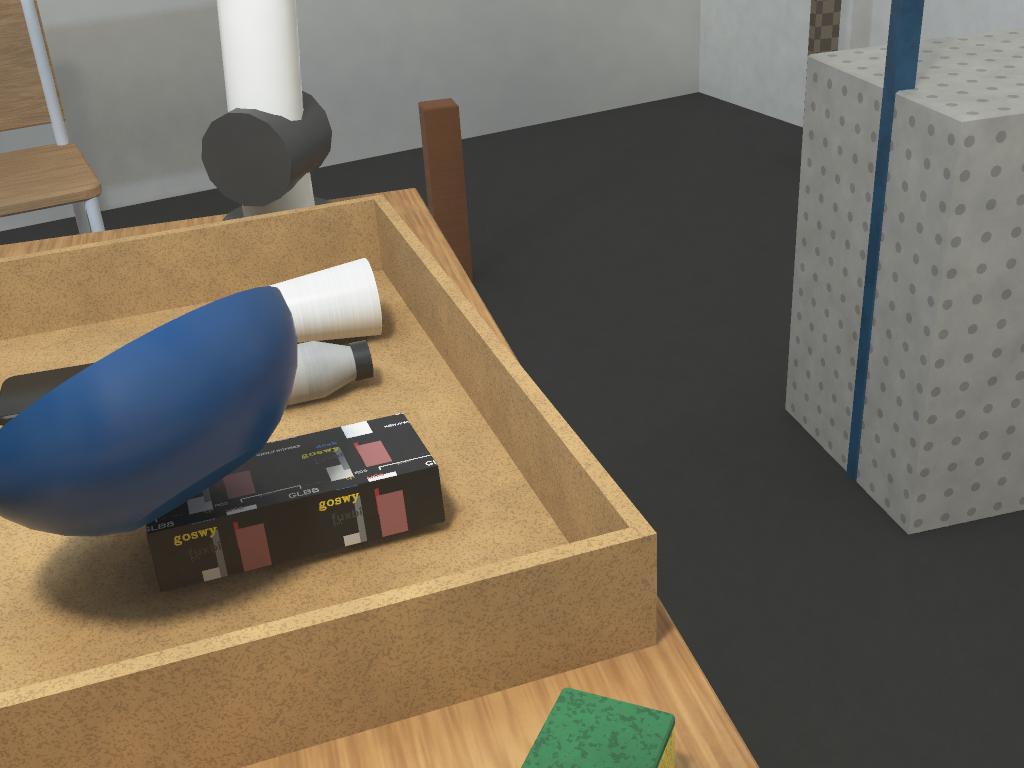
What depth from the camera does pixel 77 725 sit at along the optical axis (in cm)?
52.4

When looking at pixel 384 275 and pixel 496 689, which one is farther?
pixel 384 275

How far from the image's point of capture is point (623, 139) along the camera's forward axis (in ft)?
13.473

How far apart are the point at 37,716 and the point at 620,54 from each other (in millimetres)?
4170

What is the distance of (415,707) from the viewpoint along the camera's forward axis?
0.589 m

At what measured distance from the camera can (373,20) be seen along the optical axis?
12.790 ft

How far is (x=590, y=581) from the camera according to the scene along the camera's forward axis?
59.1cm

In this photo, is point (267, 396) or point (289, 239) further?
point (289, 239)

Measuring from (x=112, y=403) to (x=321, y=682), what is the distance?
0.556ft

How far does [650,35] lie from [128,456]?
4153 mm

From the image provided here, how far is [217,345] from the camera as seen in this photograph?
1.897 ft

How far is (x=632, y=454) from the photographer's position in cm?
224.9

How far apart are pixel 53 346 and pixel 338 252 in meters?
0.270

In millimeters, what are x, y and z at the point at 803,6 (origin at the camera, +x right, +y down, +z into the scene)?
(1004, -1300, 3940)

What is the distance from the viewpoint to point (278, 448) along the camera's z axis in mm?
751

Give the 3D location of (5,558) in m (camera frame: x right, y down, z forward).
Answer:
(-0.323, 0.111, 0.730)

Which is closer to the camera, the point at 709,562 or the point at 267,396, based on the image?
the point at 267,396
